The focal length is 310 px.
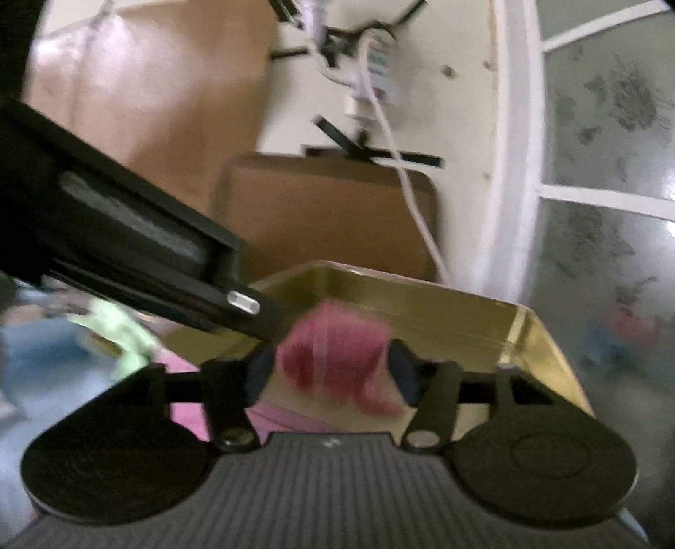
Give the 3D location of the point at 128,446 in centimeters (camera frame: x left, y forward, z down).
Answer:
(4.0, 4.5, 3.5)

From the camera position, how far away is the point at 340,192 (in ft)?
1.499

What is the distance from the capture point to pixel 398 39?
0.424 m

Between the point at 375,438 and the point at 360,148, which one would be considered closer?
the point at 375,438

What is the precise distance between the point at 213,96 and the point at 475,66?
461 millimetres

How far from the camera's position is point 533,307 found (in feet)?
1.419

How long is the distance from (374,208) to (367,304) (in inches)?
5.66

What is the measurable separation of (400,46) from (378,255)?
0.368m

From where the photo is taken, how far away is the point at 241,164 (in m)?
0.448

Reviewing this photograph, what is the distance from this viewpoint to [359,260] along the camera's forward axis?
481 millimetres

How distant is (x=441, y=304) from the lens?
0.402 metres

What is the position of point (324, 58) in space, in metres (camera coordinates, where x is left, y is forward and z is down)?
(0.010, 0.428, -0.344)

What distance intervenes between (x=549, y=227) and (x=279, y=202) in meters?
0.426

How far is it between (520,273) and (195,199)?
555 millimetres

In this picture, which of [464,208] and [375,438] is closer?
[375,438]

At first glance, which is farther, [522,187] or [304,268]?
[522,187]

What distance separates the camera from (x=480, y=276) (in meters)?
0.520

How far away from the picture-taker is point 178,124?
1.390 ft

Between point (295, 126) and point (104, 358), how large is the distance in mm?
413

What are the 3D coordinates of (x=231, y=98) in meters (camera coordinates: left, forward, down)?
(0.153, 0.416, -0.266)

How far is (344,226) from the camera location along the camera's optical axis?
46.8cm
